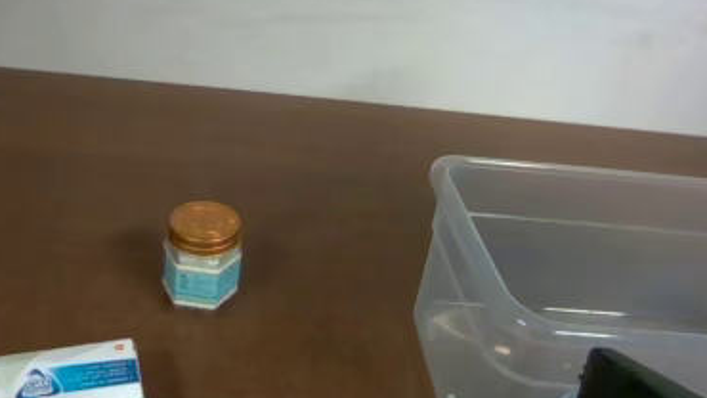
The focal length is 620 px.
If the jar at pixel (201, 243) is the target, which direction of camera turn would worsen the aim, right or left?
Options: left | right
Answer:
right
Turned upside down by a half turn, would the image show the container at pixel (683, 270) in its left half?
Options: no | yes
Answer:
yes
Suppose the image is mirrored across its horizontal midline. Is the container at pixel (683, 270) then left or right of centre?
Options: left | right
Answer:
right
